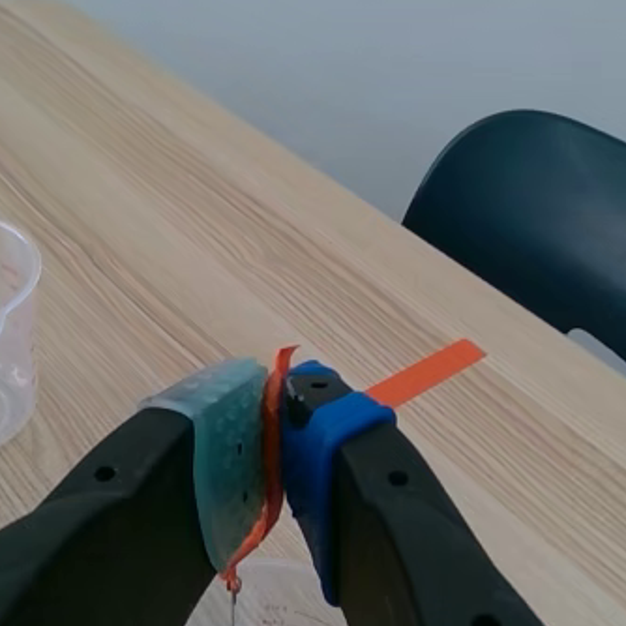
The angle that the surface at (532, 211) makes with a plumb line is 29°.
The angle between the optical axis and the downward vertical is 52°.
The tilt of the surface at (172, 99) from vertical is 90°.
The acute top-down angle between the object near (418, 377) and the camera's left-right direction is 40°.
